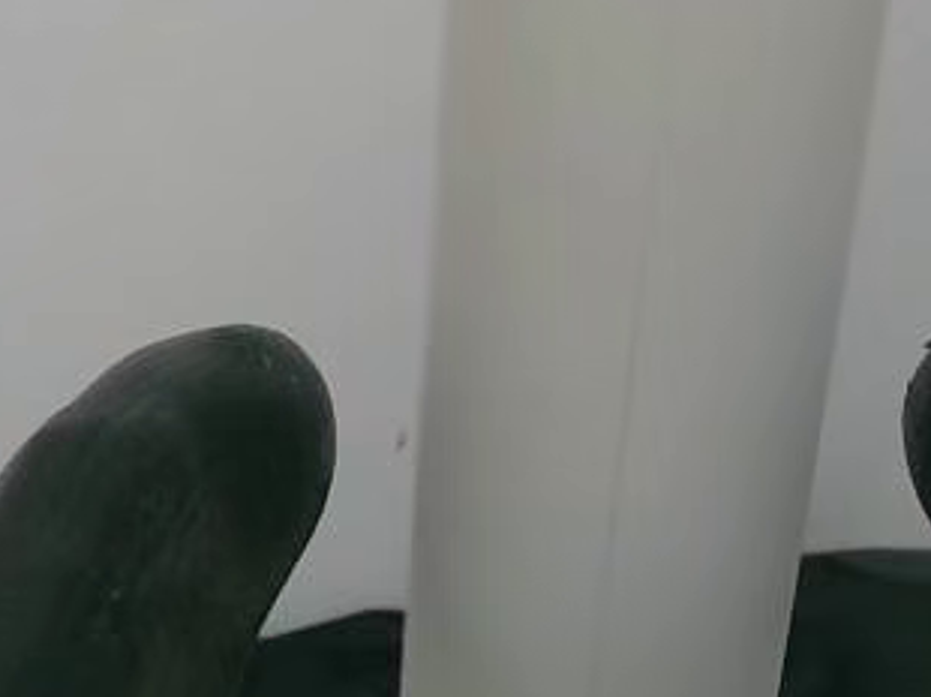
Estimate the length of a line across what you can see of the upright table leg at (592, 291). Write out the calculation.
Physical span ≈ 3.2 cm
Endpoints: (433, 279), (840, 311)
Span in pixels = sqrt((840 - 433)^2 + (311 - 279)^2) = 408 px
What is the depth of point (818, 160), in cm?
8.8
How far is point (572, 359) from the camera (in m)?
0.088
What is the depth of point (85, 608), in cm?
6.1
